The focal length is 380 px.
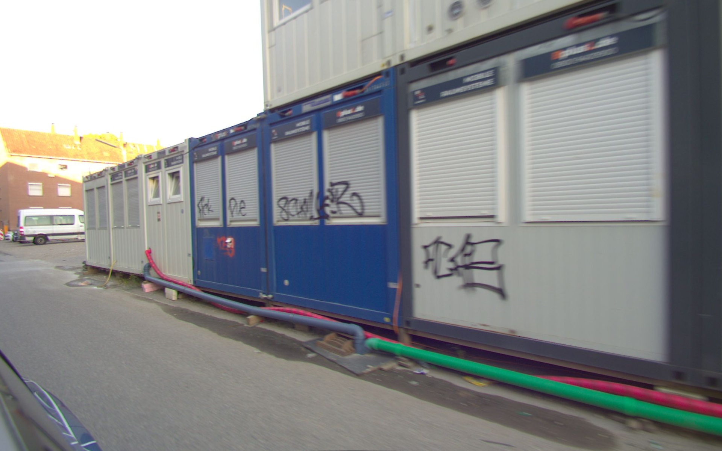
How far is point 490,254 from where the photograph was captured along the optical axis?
11.3 feet

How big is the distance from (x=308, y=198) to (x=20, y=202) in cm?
5377

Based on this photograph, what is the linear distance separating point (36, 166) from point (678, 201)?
62.6 m

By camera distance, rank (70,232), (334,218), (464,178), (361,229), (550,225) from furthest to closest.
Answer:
1. (70,232)
2. (334,218)
3. (361,229)
4. (464,178)
5. (550,225)

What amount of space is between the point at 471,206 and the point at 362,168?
4.66ft

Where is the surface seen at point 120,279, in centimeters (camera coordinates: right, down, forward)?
(-647, 148, 1034)

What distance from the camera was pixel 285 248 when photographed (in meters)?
5.42

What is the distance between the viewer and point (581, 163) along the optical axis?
9.66 feet

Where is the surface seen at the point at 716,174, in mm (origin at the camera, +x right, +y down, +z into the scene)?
(2379, -317, 2471)

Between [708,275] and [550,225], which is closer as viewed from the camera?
[708,275]

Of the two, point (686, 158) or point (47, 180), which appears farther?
point (47, 180)

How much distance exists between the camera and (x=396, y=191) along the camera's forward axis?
13.3ft

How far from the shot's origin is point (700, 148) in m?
2.49

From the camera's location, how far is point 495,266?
135 inches

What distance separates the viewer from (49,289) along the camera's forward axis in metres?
9.34

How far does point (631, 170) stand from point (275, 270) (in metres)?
4.36

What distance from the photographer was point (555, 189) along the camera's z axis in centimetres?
307

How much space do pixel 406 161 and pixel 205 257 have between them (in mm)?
4488

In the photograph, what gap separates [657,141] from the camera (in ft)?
8.69

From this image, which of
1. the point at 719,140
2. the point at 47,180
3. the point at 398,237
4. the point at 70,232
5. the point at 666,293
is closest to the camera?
the point at 719,140

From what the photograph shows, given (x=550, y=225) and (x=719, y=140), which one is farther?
(x=550, y=225)

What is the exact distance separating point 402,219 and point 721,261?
250 cm

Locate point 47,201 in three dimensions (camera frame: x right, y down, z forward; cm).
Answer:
(-3687, -269, 4498)
